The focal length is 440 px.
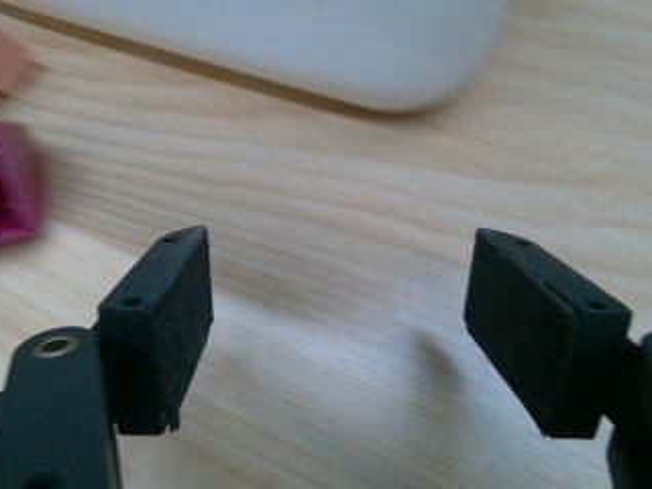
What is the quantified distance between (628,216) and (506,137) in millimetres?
46

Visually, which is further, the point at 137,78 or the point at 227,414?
the point at 137,78

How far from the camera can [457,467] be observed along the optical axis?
101 mm

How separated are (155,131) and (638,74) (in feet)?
0.618

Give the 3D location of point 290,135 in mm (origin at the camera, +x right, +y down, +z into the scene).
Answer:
(-13, -38, 155)

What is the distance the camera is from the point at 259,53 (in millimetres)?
146

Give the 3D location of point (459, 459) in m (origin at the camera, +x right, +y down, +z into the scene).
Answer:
(0.030, 0.049, 0.102)

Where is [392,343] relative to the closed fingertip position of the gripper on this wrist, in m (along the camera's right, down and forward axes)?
(0.014, 0.019, 0.003)

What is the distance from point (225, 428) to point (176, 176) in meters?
0.081

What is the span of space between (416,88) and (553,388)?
0.103 meters

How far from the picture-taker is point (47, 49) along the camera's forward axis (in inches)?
6.95

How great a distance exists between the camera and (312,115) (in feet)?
0.528

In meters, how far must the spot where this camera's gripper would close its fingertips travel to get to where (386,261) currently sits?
0.022

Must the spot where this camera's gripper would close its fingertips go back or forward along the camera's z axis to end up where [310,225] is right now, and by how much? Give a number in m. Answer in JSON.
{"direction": "forward", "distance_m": 0.022}

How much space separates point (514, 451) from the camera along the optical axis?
104 millimetres

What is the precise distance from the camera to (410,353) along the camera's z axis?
115mm

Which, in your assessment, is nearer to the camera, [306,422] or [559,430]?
[559,430]

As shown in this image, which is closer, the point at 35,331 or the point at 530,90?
the point at 35,331

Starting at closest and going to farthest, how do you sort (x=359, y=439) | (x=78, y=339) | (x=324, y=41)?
1. (x=78, y=339)
2. (x=359, y=439)
3. (x=324, y=41)

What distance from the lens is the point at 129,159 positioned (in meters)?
0.146

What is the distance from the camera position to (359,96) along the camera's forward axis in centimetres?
14.9

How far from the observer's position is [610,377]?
0.228 ft

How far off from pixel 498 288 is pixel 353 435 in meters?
0.048

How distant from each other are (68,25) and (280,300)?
16.3 centimetres

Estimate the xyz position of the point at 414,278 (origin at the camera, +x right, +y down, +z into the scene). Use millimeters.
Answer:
(25, 10, 127)

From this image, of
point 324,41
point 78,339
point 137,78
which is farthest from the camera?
point 137,78

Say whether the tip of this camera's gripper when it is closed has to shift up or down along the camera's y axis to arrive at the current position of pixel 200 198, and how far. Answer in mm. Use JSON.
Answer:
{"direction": "up", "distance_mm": 21}
